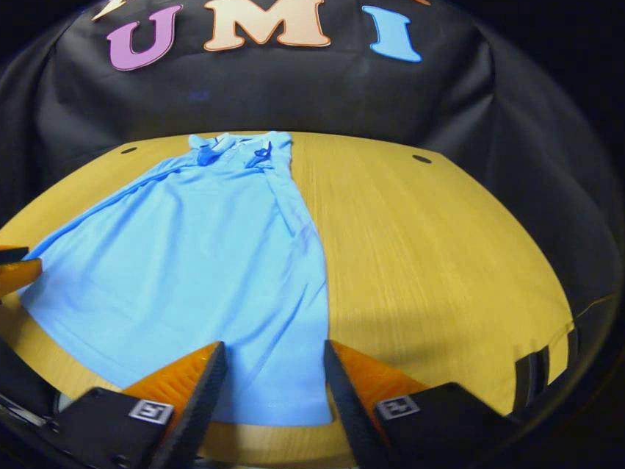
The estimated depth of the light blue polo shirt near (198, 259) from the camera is 210 millimeters.
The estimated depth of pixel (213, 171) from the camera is 360 millimeters.
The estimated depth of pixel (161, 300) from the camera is 164 millimeters.
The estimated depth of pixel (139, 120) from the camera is 522 millimeters.
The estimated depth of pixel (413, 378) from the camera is 136 millimeters.
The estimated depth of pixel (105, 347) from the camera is 112 millimeters.
